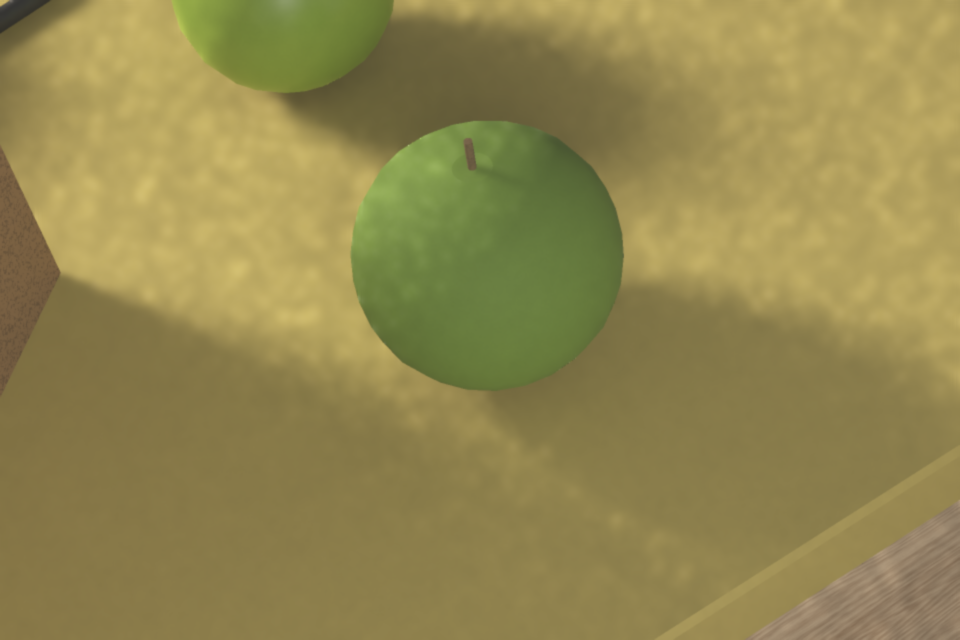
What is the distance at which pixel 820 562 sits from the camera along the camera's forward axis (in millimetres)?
465

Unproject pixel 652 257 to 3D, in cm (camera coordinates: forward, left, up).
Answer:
(52.8, -5.5, 2.0)

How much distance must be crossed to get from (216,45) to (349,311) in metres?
0.106

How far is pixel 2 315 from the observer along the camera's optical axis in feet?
1.703

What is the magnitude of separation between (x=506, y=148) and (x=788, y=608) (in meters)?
0.153

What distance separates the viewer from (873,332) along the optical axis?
49.9cm

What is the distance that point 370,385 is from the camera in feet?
1.669

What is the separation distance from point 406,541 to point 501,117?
0.172 metres

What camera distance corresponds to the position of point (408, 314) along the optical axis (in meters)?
0.459

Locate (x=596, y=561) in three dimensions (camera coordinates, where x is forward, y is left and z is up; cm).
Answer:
(46.0, -3.2, -6.7)

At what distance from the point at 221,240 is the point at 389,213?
0.112 m

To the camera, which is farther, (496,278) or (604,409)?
(604,409)

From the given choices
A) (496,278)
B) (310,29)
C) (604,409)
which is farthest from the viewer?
(310,29)

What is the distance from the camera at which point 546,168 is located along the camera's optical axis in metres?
0.461

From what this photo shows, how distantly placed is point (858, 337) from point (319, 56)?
20.2 centimetres

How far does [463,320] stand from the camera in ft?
1.487

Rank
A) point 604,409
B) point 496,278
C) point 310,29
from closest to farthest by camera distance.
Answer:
point 496,278 → point 604,409 → point 310,29

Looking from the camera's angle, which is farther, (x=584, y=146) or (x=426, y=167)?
(x=584, y=146)

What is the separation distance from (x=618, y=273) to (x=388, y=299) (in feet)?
0.220

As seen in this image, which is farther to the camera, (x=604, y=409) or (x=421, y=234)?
(x=604, y=409)

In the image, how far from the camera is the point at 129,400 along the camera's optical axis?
51.6 centimetres

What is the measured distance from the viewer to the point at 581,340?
472mm

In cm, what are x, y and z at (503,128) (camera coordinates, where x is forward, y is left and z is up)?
(47.4, -0.7, 5.5)
